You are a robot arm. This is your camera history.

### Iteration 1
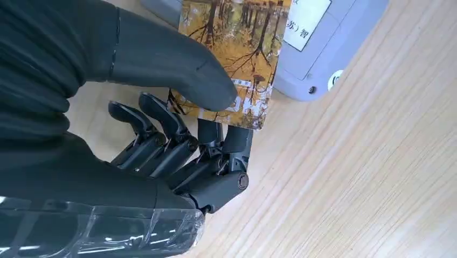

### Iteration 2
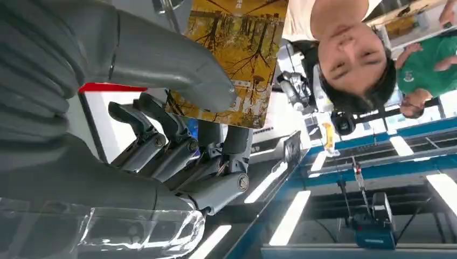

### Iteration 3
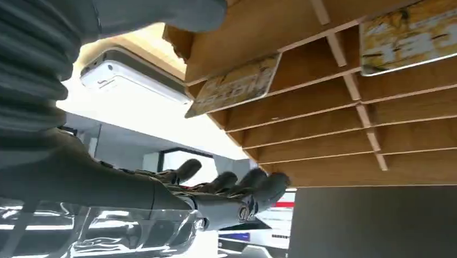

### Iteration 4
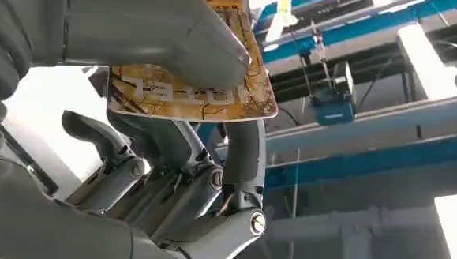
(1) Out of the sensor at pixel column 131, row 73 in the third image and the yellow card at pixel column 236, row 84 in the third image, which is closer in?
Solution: yellow card
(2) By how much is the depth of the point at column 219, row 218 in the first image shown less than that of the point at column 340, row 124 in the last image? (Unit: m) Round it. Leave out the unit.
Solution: 2.29
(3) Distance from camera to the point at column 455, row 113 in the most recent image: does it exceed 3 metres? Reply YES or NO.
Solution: NO
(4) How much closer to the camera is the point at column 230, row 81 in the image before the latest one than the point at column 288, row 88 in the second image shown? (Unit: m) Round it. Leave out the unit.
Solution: 1.87
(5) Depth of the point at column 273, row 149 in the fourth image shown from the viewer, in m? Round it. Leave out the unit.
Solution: 2.78
